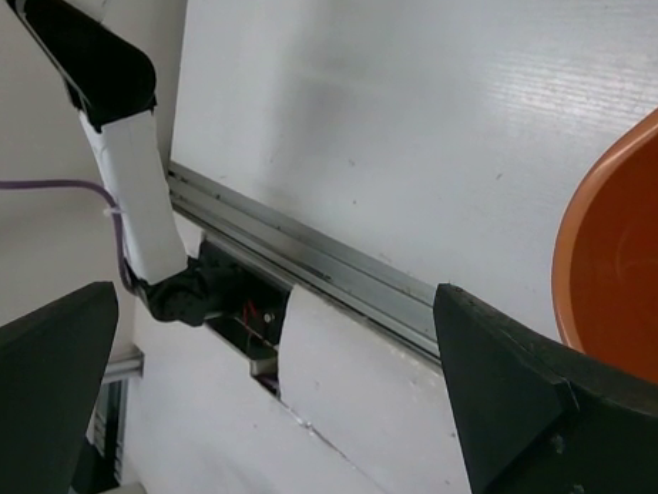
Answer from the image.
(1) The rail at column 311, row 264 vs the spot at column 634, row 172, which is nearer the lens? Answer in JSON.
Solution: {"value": "spot at column 634, row 172"}
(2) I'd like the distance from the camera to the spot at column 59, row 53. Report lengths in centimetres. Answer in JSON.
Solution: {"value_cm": 42.6}
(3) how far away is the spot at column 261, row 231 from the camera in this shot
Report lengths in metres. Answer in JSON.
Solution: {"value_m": 0.693}
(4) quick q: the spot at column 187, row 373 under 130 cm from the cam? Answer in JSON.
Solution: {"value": true}
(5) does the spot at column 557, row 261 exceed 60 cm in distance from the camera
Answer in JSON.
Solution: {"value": false}
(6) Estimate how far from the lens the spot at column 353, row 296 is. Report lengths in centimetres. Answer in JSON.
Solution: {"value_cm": 58.4}
